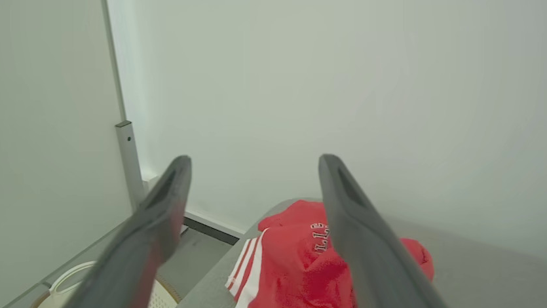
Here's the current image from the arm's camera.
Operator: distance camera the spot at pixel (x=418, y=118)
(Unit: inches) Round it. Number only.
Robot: 24
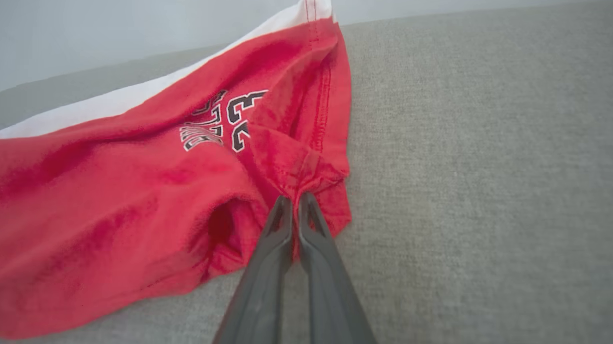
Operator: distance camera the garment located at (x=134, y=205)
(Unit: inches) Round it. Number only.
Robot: 5
